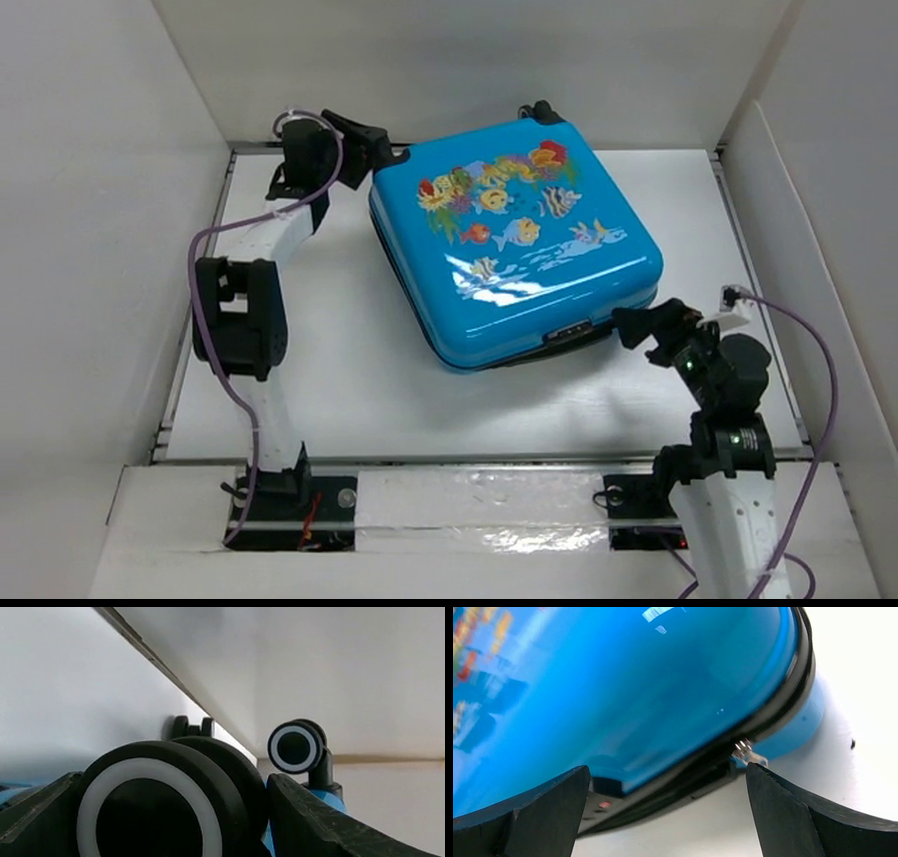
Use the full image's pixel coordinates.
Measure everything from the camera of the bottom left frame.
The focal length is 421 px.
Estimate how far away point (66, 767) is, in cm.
38.1
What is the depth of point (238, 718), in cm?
73.3
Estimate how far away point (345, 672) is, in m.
0.531
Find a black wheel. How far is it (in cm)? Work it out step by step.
Position in the image: (152, 842)
Edge pixels: (72, 835), (250, 835)
Size in pixels = 250 - 72 = 178 px
Physical size ~ 5.3 cm
Distance from the camera = focal length * physical size / size in pixels = 421 * 5.3 / 178 = 12.5 cm
